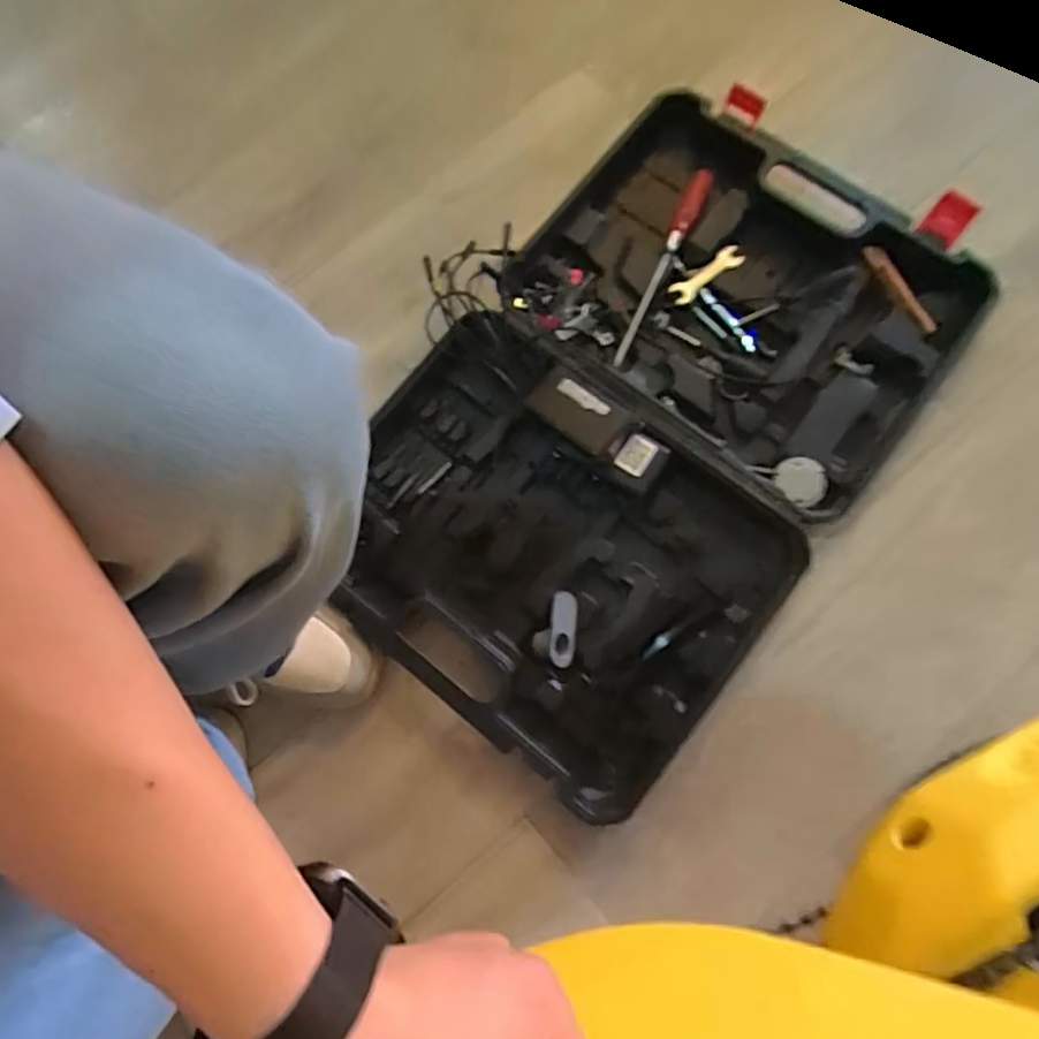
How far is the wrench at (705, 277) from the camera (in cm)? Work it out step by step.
Edge pixels: (673, 302), (743, 253)
Actual size parallel to the image plane ≈ 9.0 cm
Size in the image = √((743 − 673)² + (302 − 253)²) = 85 px
Focal length ≈ 650 px
Depth = focal length × actual size ÷ size in the image = 650 × 9.0 ÷ 85 = 68.8 cm
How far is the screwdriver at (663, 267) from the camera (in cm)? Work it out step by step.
Edge pixels: (705, 169), (620, 367)
Actual size parallel to the image plane ≈ 22.4 cm
Size in the image = √((705 − 620)² + (367 − 169)²) = 215 px
Depth = focal length × actual size ÷ size in the image = 650 × 22.4 ÷ 215 = 67.7 cm
